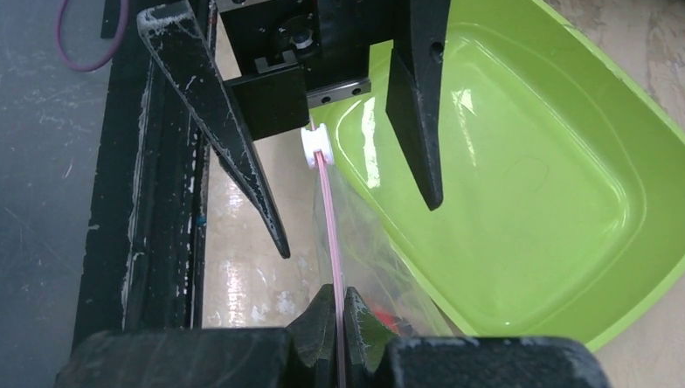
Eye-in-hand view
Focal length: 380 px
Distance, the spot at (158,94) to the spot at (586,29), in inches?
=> 20.8
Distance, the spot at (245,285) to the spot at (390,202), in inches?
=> 7.0
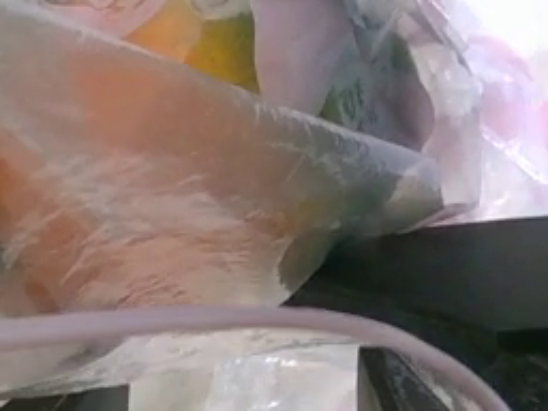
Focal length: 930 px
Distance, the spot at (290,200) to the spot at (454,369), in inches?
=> 1.6
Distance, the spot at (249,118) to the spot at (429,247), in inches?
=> 1.9
